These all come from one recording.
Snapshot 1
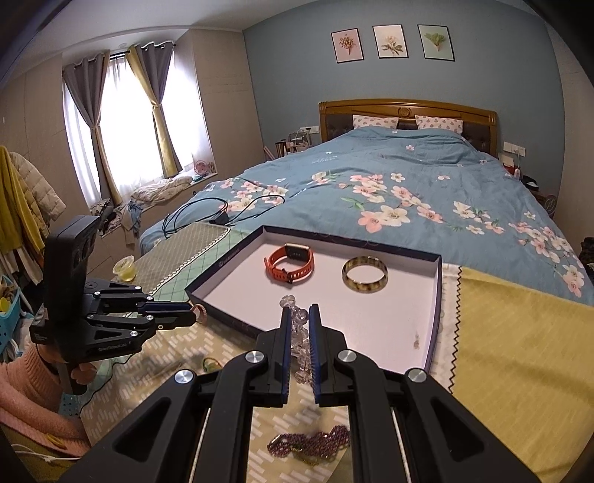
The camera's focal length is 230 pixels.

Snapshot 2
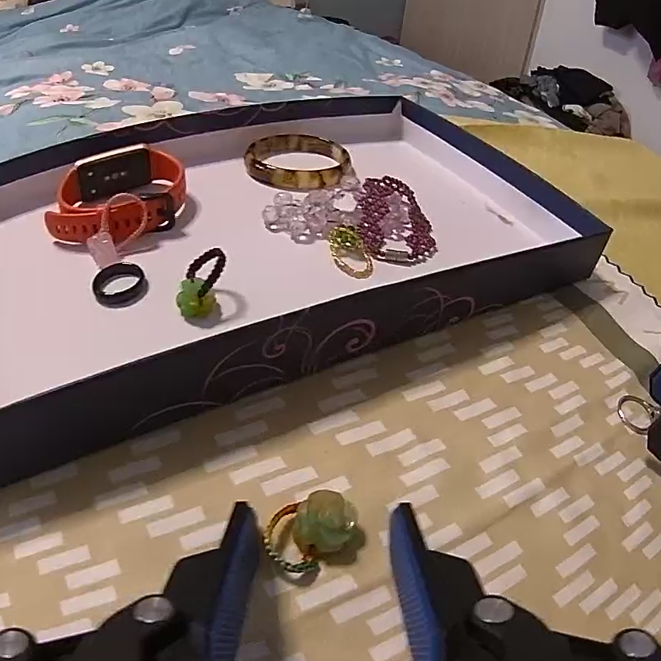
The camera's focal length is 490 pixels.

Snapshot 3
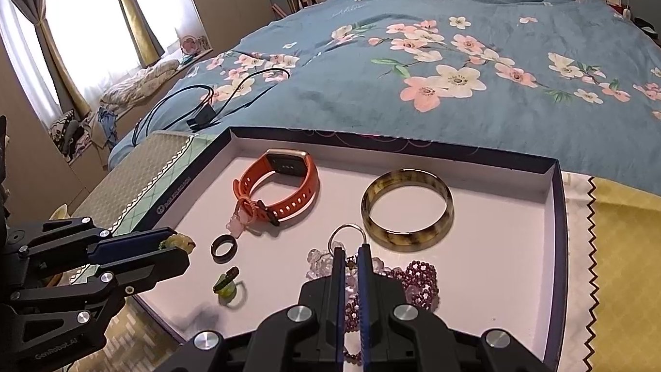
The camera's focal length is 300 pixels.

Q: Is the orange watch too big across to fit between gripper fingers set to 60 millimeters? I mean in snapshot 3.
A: yes
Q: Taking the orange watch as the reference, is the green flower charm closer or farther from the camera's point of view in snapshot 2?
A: closer
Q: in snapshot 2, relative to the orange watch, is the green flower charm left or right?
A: right
